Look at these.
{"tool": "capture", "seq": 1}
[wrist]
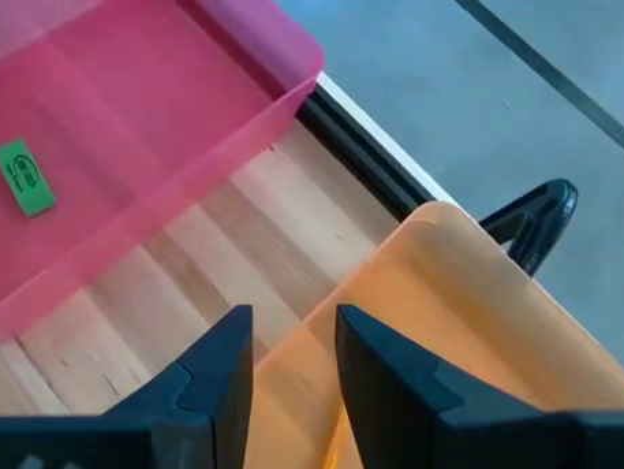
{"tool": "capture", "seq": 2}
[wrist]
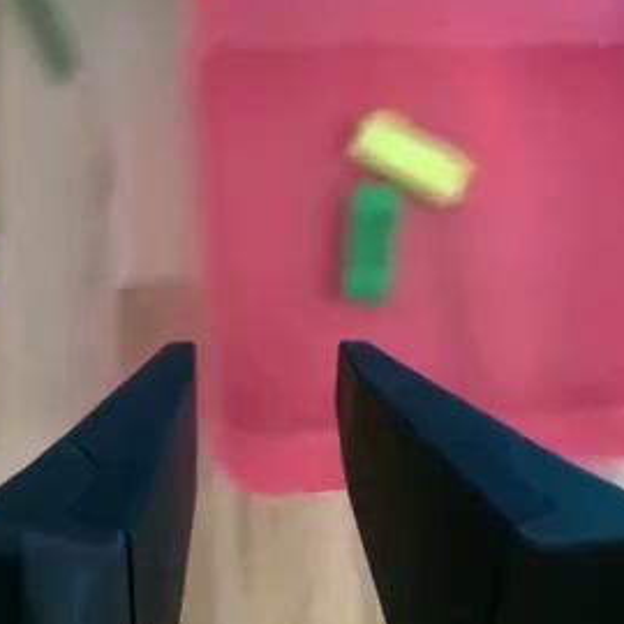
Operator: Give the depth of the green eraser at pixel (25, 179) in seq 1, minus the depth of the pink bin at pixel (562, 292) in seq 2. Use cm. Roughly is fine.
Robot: -6cm
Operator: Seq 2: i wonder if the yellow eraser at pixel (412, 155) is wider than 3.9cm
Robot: no
